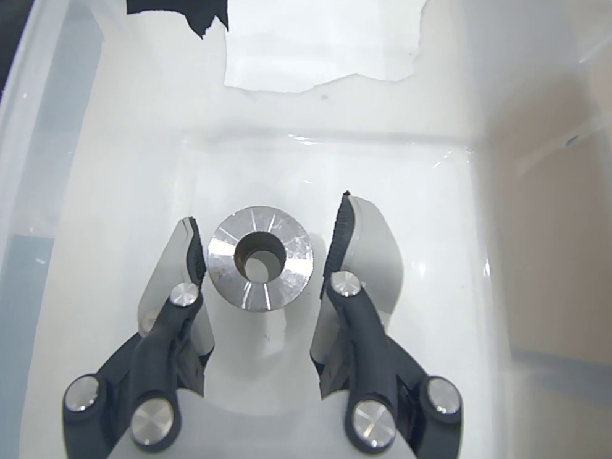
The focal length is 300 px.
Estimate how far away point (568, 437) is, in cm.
10.3
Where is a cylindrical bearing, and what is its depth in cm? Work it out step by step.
Location: (274, 241)
Endpoints: (207, 259), (312, 259)
Apparent span = 312 - 207 = 105 px
Physical span: about 3.7 cm
Depth = focal length * physical span / apparent span = 300 * 3.7 / 105 = 10.6 cm
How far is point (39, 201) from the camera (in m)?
0.070
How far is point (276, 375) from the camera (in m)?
0.143
